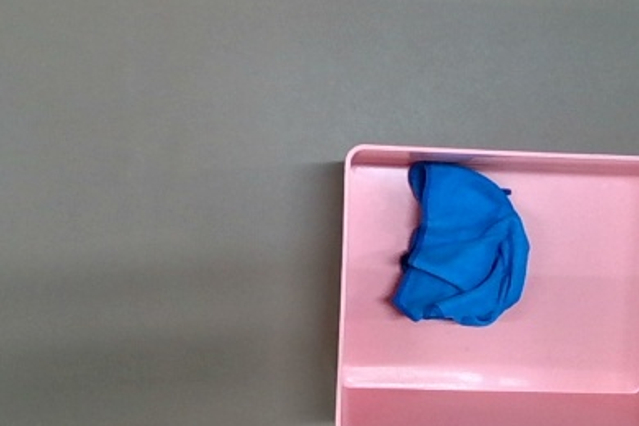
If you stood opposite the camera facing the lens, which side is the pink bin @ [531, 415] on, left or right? Left
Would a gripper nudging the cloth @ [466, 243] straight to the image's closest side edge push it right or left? Right
